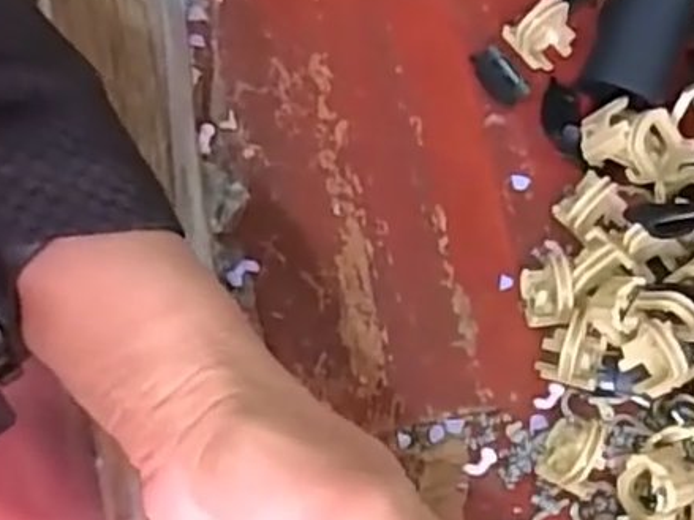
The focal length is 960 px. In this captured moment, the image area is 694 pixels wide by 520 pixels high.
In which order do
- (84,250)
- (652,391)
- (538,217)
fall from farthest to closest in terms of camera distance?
(538,217) > (652,391) > (84,250)

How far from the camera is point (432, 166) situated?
0.353m

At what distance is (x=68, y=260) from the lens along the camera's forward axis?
246mm

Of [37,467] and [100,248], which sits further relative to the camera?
[37,467]

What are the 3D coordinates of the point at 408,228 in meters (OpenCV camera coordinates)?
(0.022, -0.011, 0.346)

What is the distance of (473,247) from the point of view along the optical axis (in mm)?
341

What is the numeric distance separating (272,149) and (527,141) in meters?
0.092

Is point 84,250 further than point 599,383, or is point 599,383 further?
point 599,383

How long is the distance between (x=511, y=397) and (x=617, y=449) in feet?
0.132

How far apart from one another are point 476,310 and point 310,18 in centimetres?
12.9

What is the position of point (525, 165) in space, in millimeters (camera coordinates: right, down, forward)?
(66, -35, 351)

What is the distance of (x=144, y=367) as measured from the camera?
0.787 ft

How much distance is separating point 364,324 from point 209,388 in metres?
0.111

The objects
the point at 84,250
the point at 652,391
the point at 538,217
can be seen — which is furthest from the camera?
the point at 538,217

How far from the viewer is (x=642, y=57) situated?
32.1cm

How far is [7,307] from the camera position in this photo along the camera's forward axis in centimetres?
26.4

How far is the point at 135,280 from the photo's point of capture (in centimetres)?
24.4

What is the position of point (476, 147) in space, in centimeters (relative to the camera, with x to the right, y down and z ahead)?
(4.8, -4.1, 35.5)

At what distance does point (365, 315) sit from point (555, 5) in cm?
12.9

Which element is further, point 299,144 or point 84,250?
point 299,144

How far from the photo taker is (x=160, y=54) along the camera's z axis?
35.4cm

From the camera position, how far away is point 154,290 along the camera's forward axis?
24.4 centimetres

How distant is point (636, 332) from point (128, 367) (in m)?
0.163
